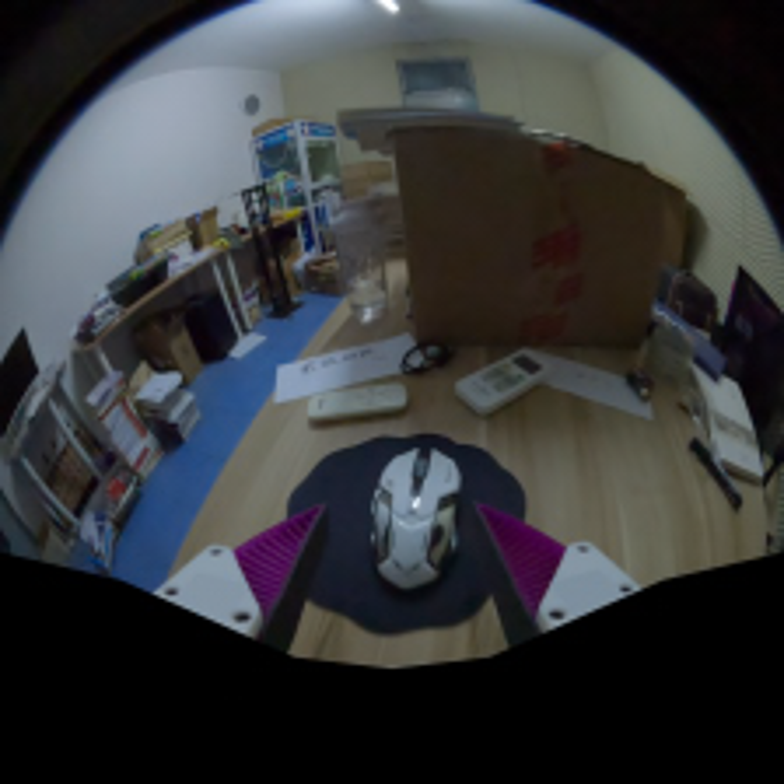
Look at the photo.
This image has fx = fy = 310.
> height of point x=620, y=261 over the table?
15.2 centimetres
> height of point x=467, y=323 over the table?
4.1 centimetres
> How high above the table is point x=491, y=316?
5.1 centimetres
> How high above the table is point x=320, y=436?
0.0 centimetres
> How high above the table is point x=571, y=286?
10.4 centimetres
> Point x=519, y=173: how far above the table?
25.4 centimetres
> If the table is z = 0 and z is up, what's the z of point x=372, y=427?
0.0 centimetres
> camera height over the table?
25.1 centimetres
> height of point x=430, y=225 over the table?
18.2 centimetres
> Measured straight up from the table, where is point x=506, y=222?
18.7 centimetres
